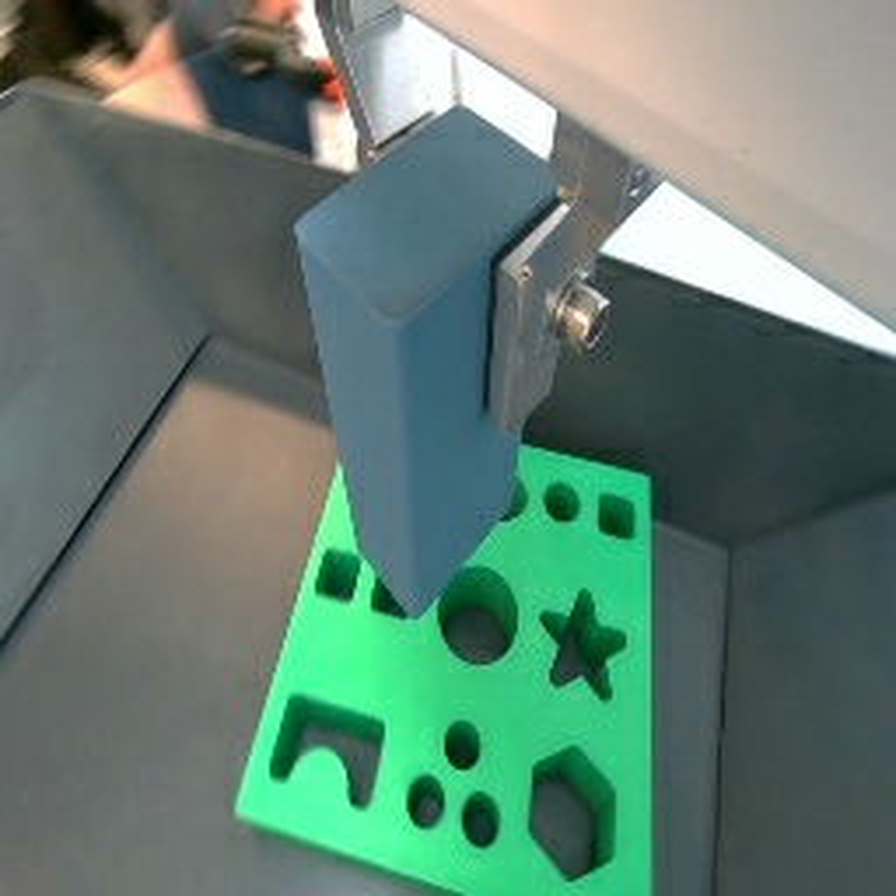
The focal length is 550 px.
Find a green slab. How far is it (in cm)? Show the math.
Pixel: (323, 666)
Endpoints: (278, 670), (649, 670)
Apparent size = 649 - 278 = 371 px
True size ≈ 23.2 cm
Distance from the camera = focal length × true size / apparent size = 550 × 23.2 / 371 = 34.4 cm
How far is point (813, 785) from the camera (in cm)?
31.5
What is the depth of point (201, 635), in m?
0.40
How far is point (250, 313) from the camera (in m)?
0.50
